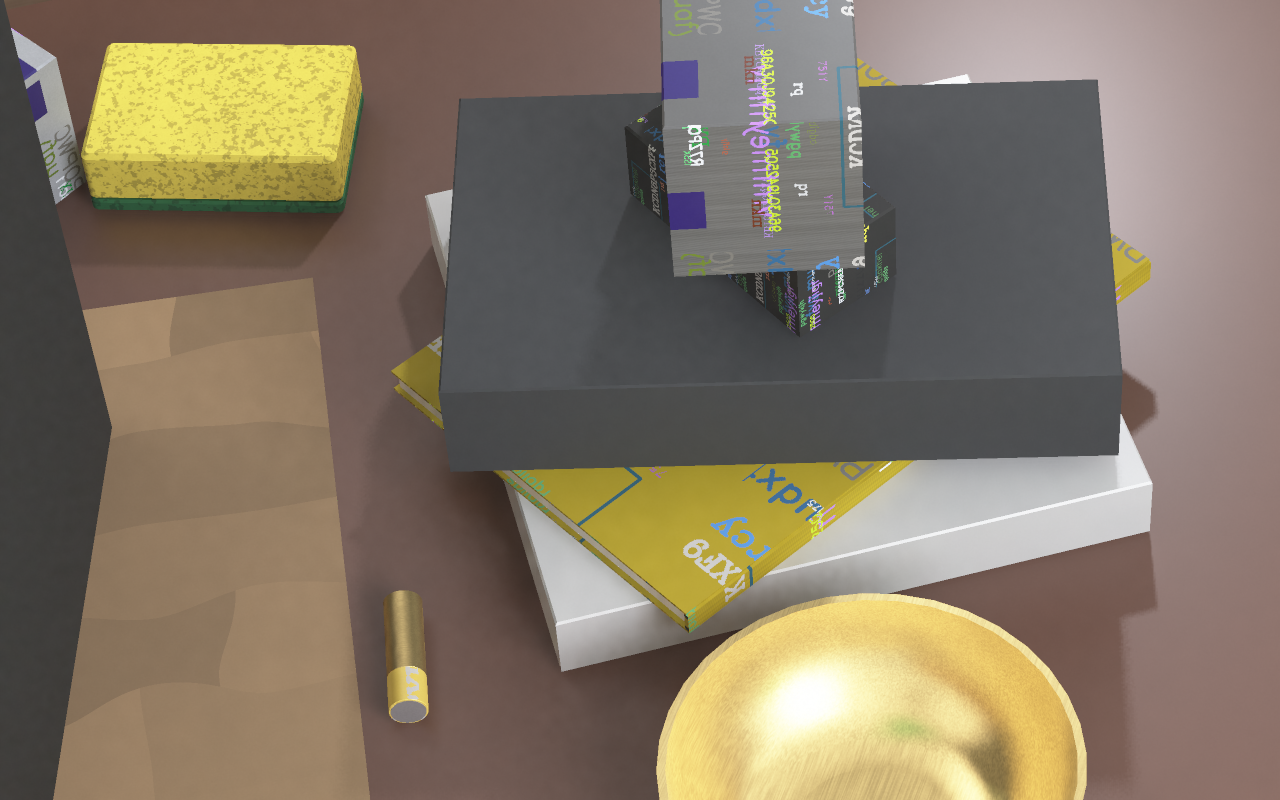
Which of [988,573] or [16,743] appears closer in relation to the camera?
[16,743]

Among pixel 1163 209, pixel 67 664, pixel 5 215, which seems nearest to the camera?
pixel 5 215

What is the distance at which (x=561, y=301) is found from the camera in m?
1.38

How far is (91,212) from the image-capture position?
1546mm

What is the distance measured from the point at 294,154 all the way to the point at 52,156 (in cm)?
9.9

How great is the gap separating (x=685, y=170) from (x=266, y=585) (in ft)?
0.79

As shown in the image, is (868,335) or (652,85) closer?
(868,335)

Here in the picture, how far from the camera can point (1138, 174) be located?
152.5 cm

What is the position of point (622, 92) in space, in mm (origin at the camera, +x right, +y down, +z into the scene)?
(-7, -126, 1573)

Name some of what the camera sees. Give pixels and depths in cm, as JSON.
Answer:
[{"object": "sponge", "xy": [224, 127], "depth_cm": 152.9}, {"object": "battery", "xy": [405, 656], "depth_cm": 137.1}]

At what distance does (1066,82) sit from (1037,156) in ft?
0.13

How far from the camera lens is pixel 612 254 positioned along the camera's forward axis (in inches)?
55.02

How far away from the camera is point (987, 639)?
1.32 m

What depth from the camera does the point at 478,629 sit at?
1.40 meters

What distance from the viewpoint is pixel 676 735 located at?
1308 millimetres

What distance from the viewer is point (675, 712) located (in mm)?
1307

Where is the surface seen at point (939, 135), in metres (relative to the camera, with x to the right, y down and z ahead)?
(0.111, -0.098, 1.427)

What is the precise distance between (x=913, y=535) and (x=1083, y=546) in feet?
0.23
